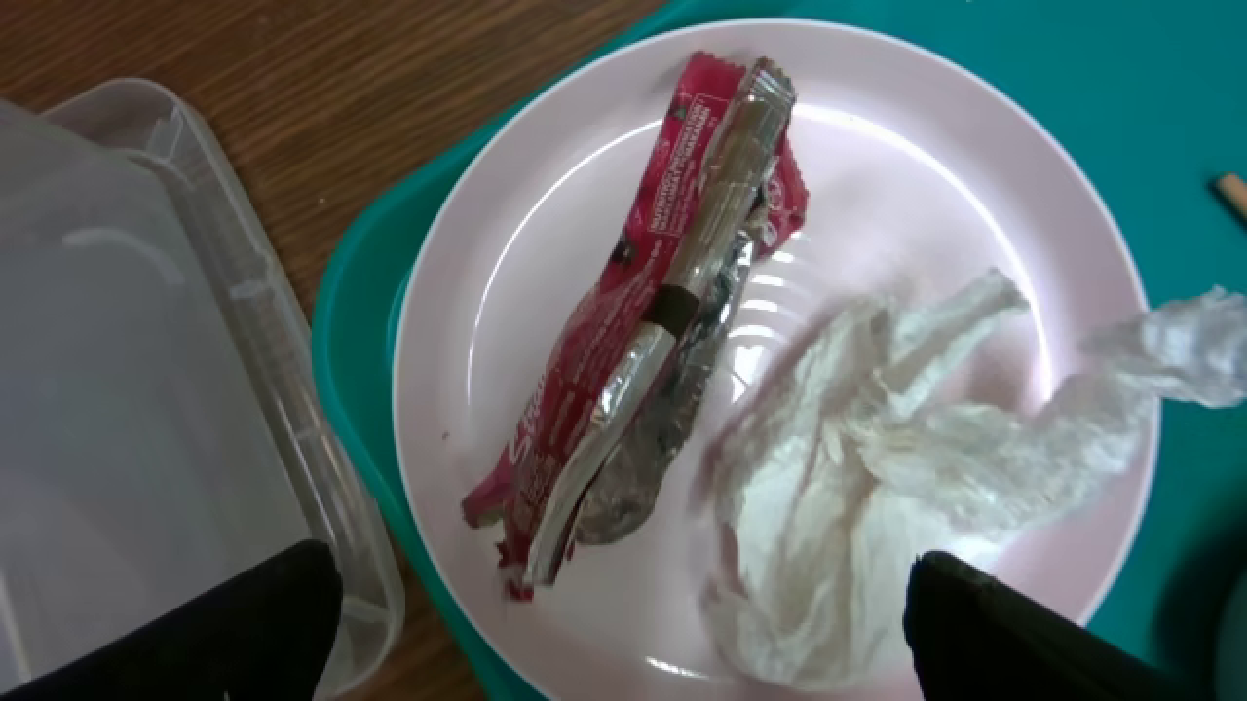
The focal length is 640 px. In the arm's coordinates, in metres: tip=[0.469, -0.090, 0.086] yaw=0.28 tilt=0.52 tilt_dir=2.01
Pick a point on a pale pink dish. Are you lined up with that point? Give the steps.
Pale pink dish: pixel (949, 193)
Going straight down, the gripper lands at: (639, 513)
Error right in the picture ~ 0.081 m
Error up in the picture ~ 0.081 m
Picture right, in the arm's axes = (cos(yaw), sin(yaw)) = (cos(0.28), sin(0.28)) = (0.961, 0.276)
Picture up, in the arm's axes = (-sin(yaw), cos(yaw)) = (-0.276, 0.961)
Move = error right * picture right + error up * picture up = 0.081 * (0.961, 0.276) + 0.081 * (-0.276, 0.961) = (0.055, 0.100) m
New position = tip + move = (0.469, -0.090) + (0.055, 0.100) = (0.524, 0.010) m
Distance to move = sqrt(0.055**2 + 0.100**2) = 0.114 m
Lined up (within 0.02 m)? 0.114 >= 0.02, so no
